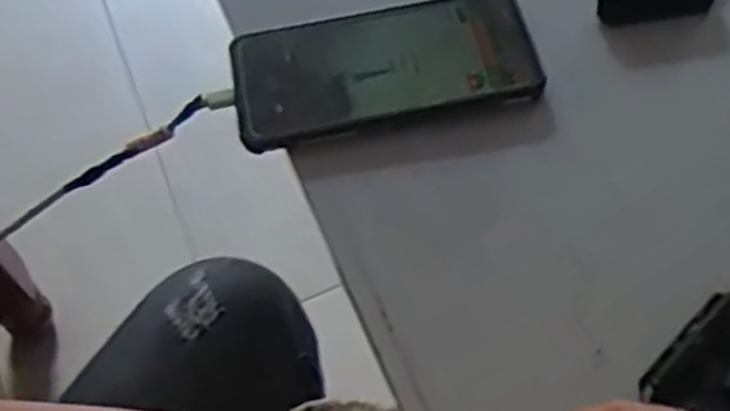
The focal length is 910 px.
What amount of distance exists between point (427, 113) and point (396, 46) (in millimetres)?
46

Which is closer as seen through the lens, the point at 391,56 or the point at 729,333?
the point at 729,333

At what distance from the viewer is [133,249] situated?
3.443ft

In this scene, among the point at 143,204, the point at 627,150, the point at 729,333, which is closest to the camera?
the point at 729,333

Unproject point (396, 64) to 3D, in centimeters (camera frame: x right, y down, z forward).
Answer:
(1.8, -7.9, 51.2)

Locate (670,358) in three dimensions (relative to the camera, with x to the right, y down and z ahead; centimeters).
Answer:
(14.2, 7.1, 41.9)

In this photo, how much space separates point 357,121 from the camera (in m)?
0.505

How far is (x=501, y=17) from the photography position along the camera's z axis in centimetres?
53.1

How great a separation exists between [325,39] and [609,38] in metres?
0.169

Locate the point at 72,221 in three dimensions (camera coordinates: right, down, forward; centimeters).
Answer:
(-30.9, 1.6, 101.1)

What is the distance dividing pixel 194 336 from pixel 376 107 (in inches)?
8.41

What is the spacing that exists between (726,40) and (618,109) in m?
0.083

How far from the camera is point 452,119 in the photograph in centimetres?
50.7

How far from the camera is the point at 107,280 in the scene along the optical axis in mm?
1066

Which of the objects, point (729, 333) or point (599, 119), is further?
point (599, 119)

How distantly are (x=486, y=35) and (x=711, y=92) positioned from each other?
0.439 feet

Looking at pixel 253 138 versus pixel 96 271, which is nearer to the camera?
pixel 253 138

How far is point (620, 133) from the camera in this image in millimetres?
500

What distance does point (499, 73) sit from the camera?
0.509m

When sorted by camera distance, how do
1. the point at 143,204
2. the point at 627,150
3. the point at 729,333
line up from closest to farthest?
1. the point at 729,333
2. the point at 627,150
3. the point at 143,204

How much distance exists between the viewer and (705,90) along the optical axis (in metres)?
0.510

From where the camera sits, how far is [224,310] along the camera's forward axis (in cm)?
62.1

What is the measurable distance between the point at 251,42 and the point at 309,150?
8.2 cm
